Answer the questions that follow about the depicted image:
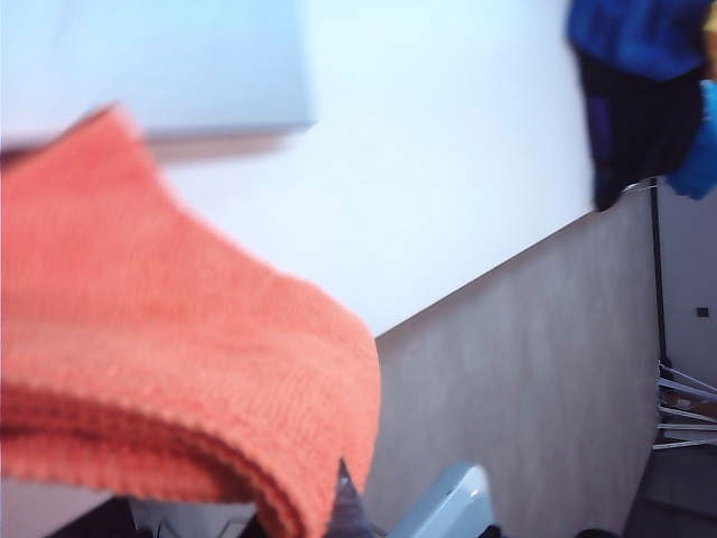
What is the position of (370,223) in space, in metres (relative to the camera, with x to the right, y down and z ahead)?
(0.001, -0.031, 0.336)

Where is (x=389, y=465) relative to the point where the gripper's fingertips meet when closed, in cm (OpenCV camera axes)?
(7.3, 54.6, 143.0)

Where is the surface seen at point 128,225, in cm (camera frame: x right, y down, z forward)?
(-8.8, -1.6, 18.7)

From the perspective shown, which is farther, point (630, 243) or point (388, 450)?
point (630, 243)

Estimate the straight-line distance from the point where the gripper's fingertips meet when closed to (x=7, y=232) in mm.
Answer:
134

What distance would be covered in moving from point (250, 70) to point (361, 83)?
4.15 inches

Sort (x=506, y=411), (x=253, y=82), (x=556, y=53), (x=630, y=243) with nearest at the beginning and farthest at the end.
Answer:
(x=253, y=82) < (x=556, y=53) < (x=506, y=411) < (x=630, y=243)

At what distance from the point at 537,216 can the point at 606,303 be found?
3035 mm

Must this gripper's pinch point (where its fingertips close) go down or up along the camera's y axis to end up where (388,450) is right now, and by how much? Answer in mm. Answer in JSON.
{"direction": "down", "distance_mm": 498}

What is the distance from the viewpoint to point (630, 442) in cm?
373.4

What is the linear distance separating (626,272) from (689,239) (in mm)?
498

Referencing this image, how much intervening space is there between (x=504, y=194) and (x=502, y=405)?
1791 mm

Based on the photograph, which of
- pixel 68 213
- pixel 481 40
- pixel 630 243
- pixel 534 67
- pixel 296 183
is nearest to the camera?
pixel 68 213

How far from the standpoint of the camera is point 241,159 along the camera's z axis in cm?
25.3

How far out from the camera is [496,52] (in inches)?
18.37

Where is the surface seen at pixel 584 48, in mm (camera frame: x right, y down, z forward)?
(264, -270, 624)

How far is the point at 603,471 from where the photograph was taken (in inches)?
126.47

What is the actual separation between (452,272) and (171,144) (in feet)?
0.847

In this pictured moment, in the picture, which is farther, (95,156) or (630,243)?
(630,243)

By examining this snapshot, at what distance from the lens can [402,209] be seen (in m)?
0.364

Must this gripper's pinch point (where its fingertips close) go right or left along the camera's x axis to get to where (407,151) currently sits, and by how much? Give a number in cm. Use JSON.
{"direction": "right", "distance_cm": 3.7}

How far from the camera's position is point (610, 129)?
2.176 feet

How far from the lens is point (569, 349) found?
9.020 ft

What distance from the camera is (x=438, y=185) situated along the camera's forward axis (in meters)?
0.400

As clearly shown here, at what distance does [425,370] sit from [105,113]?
1.558m

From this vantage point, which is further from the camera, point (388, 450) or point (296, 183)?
point (388, 450)

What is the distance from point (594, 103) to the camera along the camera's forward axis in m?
0.657
